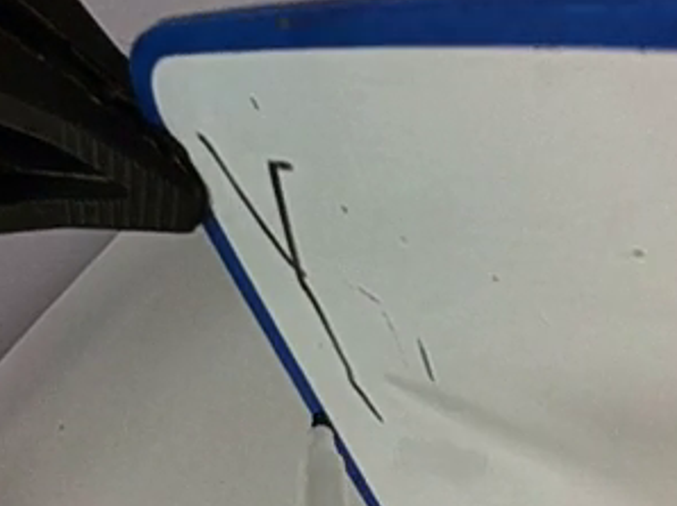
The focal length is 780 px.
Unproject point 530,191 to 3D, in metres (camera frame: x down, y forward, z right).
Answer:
(-0.007, 0.092, 0.023)

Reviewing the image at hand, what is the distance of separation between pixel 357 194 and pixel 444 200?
0.02 meters

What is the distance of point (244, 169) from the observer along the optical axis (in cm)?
13.9

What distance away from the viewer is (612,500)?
0.417 ft

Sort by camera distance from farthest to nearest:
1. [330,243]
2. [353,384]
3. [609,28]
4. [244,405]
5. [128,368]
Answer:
1. [128,368]
2. [244,405]
3. [353,384]
4. [330,243]
5. [609,28]

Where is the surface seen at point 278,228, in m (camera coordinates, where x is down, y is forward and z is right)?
(-0.005, 0.145, -0.011)

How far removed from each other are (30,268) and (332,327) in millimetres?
488

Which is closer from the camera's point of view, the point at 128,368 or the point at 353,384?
the point at 353,384

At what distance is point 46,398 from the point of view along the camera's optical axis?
491mm

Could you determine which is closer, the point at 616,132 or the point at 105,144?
the point at 616,132

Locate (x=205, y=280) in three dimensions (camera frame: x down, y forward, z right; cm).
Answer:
(1.7, 47.6, -8.1)

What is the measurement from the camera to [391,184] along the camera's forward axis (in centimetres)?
11.1

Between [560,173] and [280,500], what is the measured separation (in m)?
0.28

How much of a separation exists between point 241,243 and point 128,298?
0.37m

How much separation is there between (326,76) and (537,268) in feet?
0.13

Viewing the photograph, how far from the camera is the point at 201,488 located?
1.204ft

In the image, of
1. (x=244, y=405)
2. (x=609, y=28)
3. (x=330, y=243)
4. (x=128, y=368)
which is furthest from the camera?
(x=128, y=368)

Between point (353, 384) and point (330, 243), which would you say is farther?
point (353, 384)

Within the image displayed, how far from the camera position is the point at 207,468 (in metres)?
0.37

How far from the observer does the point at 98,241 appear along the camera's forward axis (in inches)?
23.80

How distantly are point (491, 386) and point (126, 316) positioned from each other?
0.41 meters

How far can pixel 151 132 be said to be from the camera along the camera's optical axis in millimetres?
153

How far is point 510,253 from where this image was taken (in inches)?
4.06
